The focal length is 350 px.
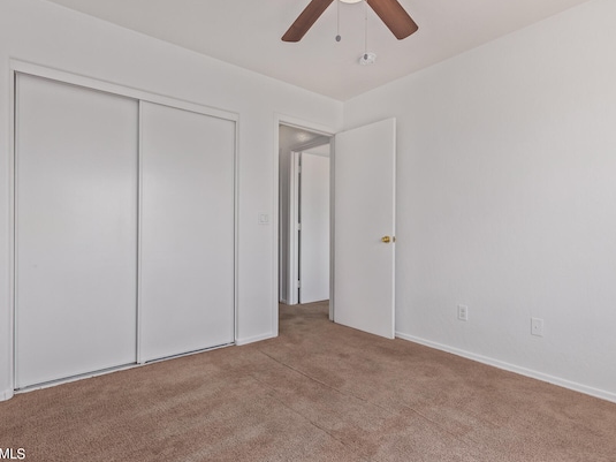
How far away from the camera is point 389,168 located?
3.32m

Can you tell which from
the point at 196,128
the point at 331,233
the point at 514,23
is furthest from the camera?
the point at 331,233

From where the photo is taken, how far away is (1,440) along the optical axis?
5.64 feet

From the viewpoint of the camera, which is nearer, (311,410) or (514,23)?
(311,410)

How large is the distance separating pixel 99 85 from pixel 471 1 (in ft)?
8.30

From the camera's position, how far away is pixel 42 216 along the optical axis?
2.30m

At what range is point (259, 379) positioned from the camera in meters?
2.41

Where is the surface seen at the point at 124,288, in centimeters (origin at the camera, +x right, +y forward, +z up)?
(-136, 264, -43)

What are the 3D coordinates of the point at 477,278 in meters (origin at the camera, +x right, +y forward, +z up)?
(1.35, 2.79, -0.38)

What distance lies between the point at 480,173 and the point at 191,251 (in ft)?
7.94

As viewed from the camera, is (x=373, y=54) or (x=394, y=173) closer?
(x=373, y=54)

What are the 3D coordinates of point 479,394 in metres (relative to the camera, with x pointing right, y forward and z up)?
(1.08, 2.19, -1.03)

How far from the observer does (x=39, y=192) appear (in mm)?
2293

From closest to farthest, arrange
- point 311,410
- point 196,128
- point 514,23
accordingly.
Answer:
point 311,410 → point 514,23 → point 196,128

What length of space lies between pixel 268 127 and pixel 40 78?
170cm

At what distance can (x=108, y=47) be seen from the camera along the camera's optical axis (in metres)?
2.49

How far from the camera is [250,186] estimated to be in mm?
3228

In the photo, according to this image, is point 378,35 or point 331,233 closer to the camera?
point 378,35

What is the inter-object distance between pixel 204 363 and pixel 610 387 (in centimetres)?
271

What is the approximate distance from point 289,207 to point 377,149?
1618 millimetres

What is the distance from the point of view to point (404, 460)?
1568 mm

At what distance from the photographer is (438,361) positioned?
9.05 ft

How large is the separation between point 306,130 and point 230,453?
2973 millimetres
